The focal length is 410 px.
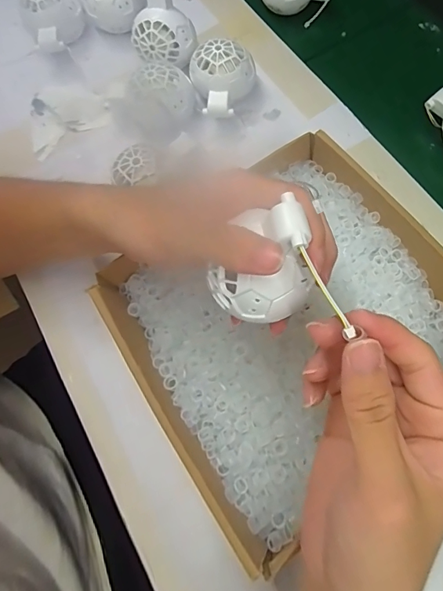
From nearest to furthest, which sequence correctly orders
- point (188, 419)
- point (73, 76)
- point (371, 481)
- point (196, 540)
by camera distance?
point (371, 481) < point (188, 419) < point (196, 540) < point (73, 76)

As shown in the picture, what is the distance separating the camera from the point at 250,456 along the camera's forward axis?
0.283m

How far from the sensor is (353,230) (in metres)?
0.308

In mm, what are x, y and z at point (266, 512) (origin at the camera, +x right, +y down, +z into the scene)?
(32, 119, 279)

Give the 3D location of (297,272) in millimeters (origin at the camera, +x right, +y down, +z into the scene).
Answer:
(42, -15, 215)

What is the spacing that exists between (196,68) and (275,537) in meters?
0.361

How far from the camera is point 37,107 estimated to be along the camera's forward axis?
409 millimetres

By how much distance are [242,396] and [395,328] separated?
13.3 centimetres

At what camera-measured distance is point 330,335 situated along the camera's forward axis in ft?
0.653

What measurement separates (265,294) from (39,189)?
0.179 metres

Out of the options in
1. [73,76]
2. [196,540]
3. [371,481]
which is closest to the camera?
[371,481]

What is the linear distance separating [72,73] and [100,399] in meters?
0.324

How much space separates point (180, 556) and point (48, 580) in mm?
127

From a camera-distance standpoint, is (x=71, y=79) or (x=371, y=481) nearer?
(x=371, y=481)

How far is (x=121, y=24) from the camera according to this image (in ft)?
1.361

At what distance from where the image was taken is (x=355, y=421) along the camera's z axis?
0.185 m

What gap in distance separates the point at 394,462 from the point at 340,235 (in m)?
0.175

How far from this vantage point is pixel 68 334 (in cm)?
37.5

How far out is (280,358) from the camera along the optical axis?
0.304 m

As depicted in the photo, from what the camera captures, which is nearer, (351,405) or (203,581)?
(351,405)

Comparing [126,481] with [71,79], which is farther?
[71,79]

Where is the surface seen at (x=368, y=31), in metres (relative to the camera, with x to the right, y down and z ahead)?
(0.166, -0.298, 0.389)

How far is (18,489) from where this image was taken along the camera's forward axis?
0.389 metres
